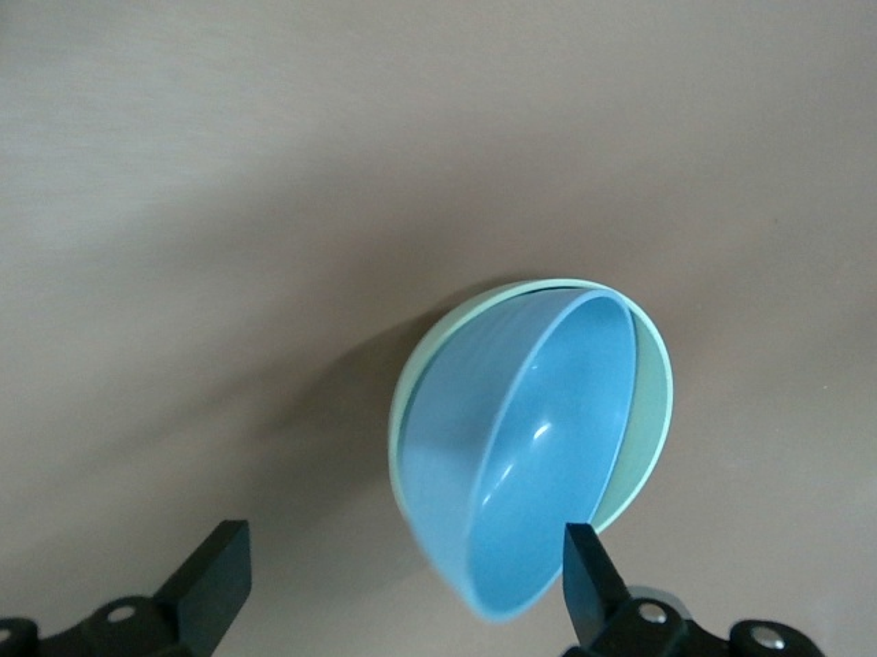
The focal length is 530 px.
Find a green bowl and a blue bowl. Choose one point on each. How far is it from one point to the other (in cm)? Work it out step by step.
Green bowl: at (644, 437), depth ≈ 27.0 cm
Blue bowl: at (529, 459), depth ≈ 27.3 cm
Gap in the image plane ≈ 6.0 cm
Depth gap = 27.3 - 27.0 = 0.3 cm
Straight-line distance = √(gap in the image plane² + depth gap²) = √(6.0² + 0.3²) = 6.0 cm
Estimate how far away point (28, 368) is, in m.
0.209
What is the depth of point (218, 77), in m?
0.203
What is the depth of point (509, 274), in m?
0.265
